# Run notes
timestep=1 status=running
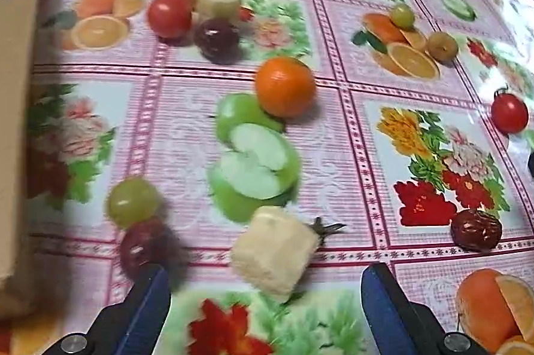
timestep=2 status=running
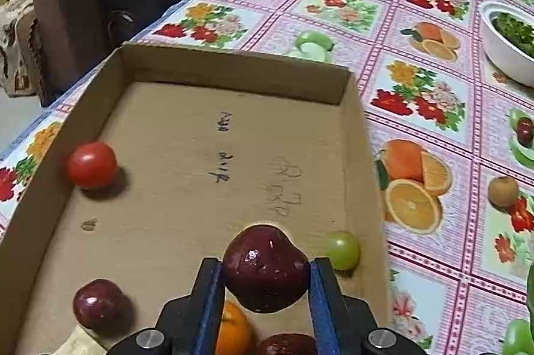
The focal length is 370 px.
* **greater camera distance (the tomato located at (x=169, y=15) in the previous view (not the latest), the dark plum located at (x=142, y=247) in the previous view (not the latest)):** tomato
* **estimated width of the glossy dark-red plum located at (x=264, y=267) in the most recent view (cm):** 2.9
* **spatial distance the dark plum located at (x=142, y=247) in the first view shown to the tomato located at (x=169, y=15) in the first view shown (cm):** 16.3
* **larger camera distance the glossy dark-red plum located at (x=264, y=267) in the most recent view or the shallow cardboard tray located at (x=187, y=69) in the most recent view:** shallow cardboard tray
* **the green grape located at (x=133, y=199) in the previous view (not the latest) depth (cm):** 15.3
